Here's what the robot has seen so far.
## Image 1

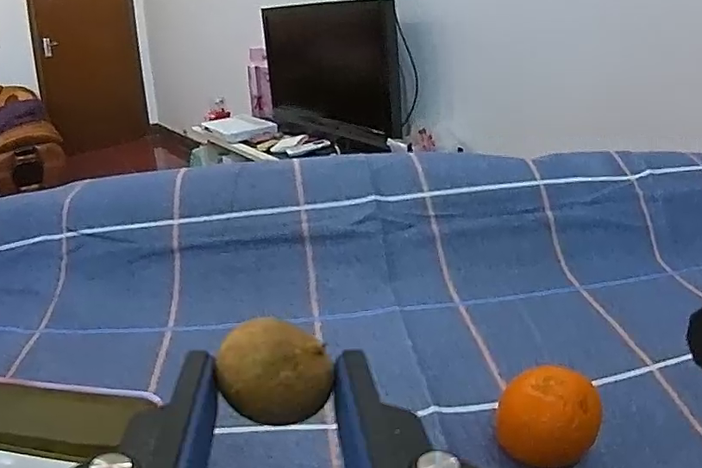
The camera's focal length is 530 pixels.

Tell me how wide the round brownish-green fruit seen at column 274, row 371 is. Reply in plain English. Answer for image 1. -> The round brownish-green fruit seen at column 274, row 371 is roughly 2.6 cm across.
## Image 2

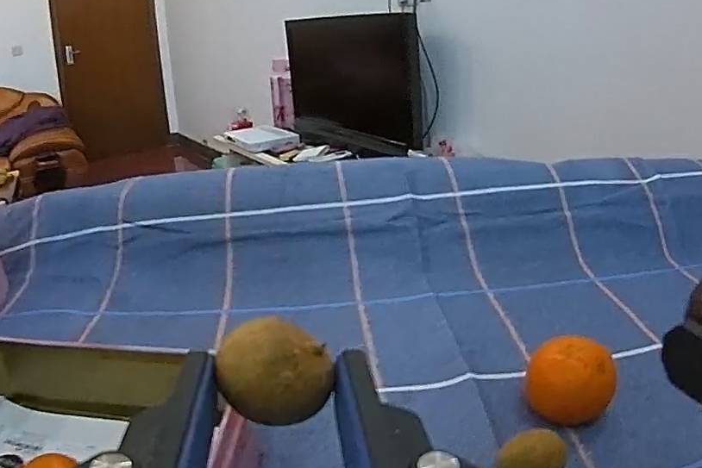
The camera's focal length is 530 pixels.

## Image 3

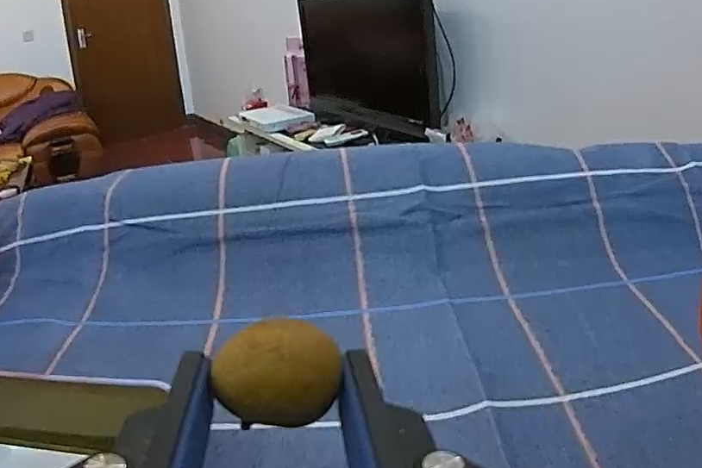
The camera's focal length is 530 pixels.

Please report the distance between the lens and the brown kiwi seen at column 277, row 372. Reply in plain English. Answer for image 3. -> Seen from the camera, the brown kiwi seen at column 277, row 372 lies at a depth of 10.7 cm.
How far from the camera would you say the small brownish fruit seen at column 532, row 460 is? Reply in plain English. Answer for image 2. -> The small brownish fruit seen at column 532, row 460 has a depth from the camera of 18.0 cm.
